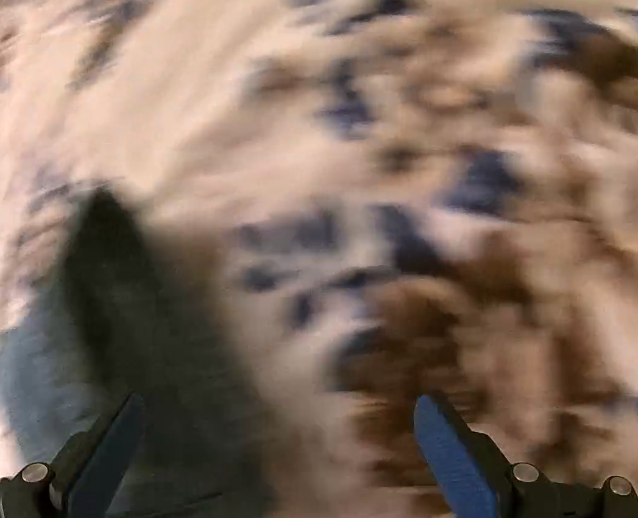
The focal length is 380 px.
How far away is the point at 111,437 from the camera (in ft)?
0.25

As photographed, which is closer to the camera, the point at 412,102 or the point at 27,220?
the point at 412,102

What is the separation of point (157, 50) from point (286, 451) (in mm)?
326

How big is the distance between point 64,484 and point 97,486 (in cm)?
1.2

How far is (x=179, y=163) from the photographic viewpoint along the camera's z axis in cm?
24.2

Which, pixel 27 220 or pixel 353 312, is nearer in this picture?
pixel 353 312

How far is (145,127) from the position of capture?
0.847 ft

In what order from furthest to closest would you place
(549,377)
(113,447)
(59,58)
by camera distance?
(59,58)
(549,377)
(113,447)

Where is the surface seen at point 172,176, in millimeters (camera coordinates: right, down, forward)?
(-101, -59, 244)

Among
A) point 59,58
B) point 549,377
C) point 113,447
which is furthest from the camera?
point 59,58

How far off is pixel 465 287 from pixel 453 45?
131mm

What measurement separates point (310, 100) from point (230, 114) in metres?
0.06

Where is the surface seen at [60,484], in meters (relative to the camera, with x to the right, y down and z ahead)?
(-0.054, 0.047, 0.054)

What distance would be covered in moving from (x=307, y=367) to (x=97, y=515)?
0.15 metres

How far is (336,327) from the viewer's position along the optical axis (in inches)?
7.70

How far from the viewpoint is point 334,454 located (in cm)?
19.2

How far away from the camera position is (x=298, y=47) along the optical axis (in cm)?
21.3

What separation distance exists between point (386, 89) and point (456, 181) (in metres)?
0.06

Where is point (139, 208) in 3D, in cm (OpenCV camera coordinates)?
(-13.1, -4.0, 25.5)

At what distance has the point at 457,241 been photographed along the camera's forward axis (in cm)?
17.3

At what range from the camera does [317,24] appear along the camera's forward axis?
0.681 feet

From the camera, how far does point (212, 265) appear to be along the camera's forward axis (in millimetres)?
228

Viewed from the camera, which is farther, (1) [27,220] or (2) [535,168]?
(1) [27,220]
